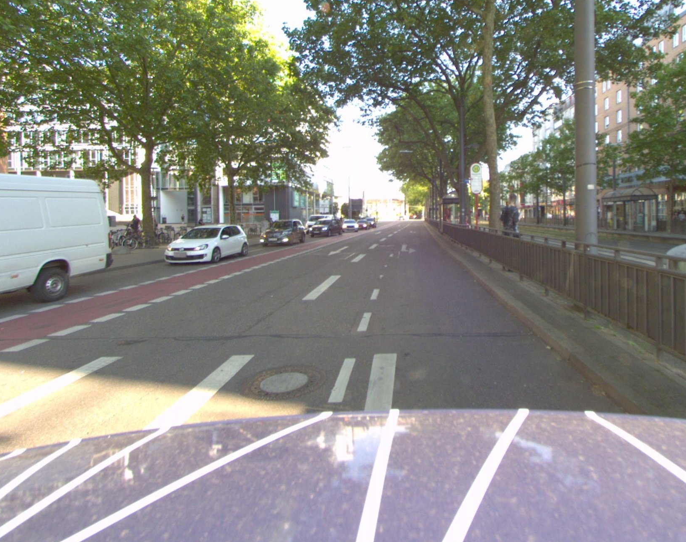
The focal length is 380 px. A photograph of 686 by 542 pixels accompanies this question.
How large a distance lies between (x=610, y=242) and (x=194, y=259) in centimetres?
2143

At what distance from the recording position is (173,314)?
7.73 m

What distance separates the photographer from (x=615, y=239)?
21.6m

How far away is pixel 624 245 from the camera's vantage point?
59.7 feet

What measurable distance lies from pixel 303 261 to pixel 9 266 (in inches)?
343

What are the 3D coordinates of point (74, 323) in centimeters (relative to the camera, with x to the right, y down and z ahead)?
(-453, 84, 746)

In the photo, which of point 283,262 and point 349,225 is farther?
point 349,225

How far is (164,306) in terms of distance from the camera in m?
8.50

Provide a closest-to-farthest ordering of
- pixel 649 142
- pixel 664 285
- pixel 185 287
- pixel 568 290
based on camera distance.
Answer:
pixel 664 285 < pixel 568 290 < pixel 185 287 < pixel 649 142

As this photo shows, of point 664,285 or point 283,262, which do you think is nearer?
point 664,285

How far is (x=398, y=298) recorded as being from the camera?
25.8 ft

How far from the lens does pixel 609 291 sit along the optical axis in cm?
391

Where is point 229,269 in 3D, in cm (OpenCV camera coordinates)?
(-385, -16, 1415)

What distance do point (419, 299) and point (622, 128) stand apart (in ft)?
184

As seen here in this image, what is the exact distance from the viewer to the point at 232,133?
29.4 meters

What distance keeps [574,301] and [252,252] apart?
17.8m

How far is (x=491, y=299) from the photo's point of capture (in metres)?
6.96

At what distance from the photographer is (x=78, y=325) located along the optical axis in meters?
7.37

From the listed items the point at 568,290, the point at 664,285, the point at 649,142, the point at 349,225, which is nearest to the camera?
the point at 664,285

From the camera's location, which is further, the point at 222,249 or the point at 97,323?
the point at 222,249

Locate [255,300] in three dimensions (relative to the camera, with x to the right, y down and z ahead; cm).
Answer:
(-175, 57, 844)

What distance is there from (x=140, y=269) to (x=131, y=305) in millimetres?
7231

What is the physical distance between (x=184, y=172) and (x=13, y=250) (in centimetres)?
2824
